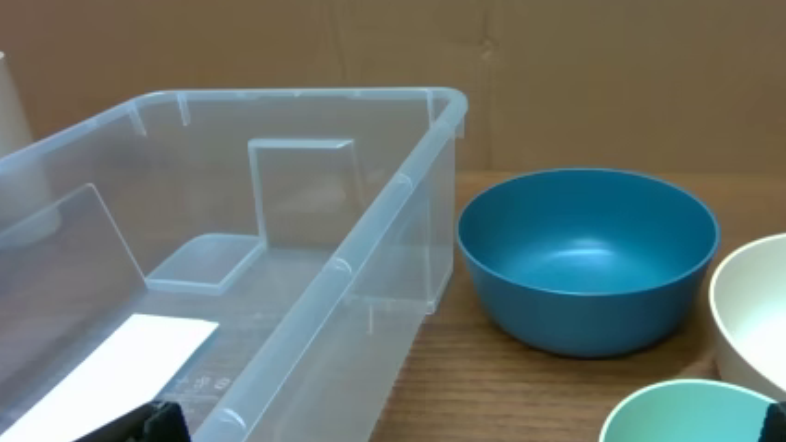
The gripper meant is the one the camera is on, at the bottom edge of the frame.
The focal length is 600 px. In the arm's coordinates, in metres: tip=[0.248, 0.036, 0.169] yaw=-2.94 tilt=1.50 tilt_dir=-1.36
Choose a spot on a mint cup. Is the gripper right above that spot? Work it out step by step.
Mint cup: at (681, 431)
Spot straight below the gripper: below the image
Offset right in the image ≈ 0.080 m
Offset up in the image ≈ 0.108 m
Image right, in the arm's axes = (cos(yaw), sin(yaw)) = (cos(-2.94), sin(-2.94)) = (-0.980, -0.200)
Image up, in the arm's axes = (-sin(yaw), cos(yaw)) = (0.200, -0.980)
Move = offset right × image right + offset up × image up = 0.080 × (-0.980, -0.200) + 0.108 × (0.200, -0.980) = (-0.057, -0.122) m
Target = tip + move = (0.248, 0.036) + (-0.057, -0.122) = (0.191, -0.086) m
Distance to move = √((-0.057)² + (-0.122)²) = 0.135 m
Lined up (within 0.02 m)? 0.135 ≥ 0.02, so no
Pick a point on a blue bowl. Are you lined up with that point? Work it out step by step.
Blue bowl: at (587, 241)
Spot straight below the gripper: below the image
Offset right in the image ≈ 0.081 m
Offset up in the image ≈ 0.338 m
Image right, in the arm's axes = (cos(yaw), sin(yaw)) = (cos(-2.94), sin(-2.94)) = (-0.980, -0.200)
Image up, in the arm's axes = (-sin(yaw), cos(yaw)) = (0.200, -0.980)
Move = offset right × image right + offset up × image up = 0.081 × (-0.980, -0.200) + 0.338 × (0.200, -0.980) = (-0.012, -0.347) m
Target = tip + move = (0.248, 0.036) + (-0.012, -0.347) = (0.236, -0.311) m
Distance to move = √((-0.012)² + (-0.347)²) = 0.347 m
Lined up (within 0.02 m)? 0.347 ≥ 0.02, so no
